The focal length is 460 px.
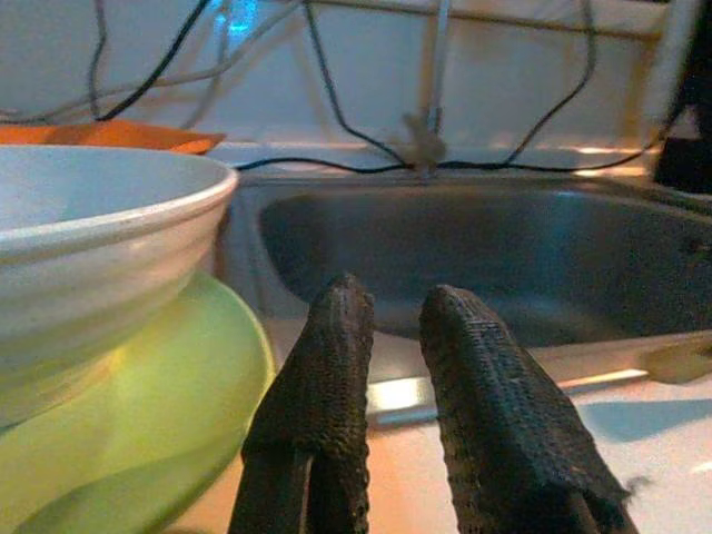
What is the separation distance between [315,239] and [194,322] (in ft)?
1.052

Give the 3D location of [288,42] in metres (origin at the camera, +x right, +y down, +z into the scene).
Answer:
(-0.075, -0.261, 0.507)

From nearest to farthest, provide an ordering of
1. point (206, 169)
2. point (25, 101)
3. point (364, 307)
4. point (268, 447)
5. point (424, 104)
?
point (268, 447) < point (364, 307) < point (206, 169) < point (25, 101) < point (424, 104)

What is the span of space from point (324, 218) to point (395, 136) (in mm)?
171

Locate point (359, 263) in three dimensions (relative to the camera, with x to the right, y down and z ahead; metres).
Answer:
(0.005, -0.010, 0.521)

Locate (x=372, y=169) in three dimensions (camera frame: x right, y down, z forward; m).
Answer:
(0.022, -0.132, 0.579)

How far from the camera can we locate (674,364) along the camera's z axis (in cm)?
18.6

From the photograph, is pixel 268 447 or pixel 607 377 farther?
pixel 607 377

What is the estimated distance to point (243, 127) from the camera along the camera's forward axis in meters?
0.533

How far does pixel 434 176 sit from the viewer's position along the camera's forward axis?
570 mm

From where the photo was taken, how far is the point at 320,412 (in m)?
0.062

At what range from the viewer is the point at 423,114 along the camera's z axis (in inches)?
21.99

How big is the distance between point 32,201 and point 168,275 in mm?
118

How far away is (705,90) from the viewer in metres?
0.525

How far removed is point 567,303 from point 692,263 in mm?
149

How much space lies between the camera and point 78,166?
0.626 feet

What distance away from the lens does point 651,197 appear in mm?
541

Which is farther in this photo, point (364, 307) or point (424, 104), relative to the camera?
point (424, 104)

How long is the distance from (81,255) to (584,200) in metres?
0.593

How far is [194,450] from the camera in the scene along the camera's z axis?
122mm

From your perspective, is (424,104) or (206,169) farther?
(424,104)

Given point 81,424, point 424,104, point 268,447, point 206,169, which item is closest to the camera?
point 268,447

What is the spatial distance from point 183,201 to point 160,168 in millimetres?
97
